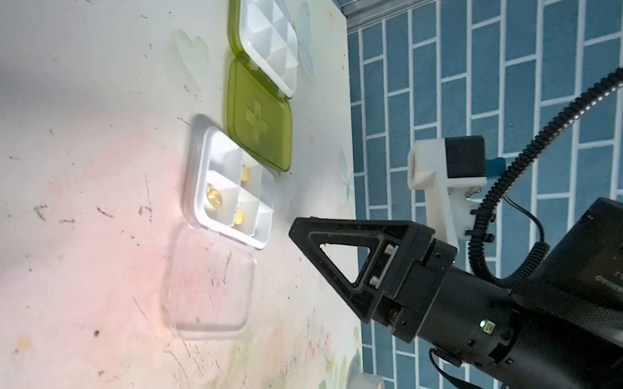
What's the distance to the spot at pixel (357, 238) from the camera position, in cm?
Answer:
19.4 centimeters
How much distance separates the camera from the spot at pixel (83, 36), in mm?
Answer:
146 millimeters
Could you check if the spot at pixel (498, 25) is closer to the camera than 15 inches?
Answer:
no
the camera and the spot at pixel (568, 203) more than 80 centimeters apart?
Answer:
no
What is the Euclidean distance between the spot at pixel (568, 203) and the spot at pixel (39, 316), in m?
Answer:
0.648 meters
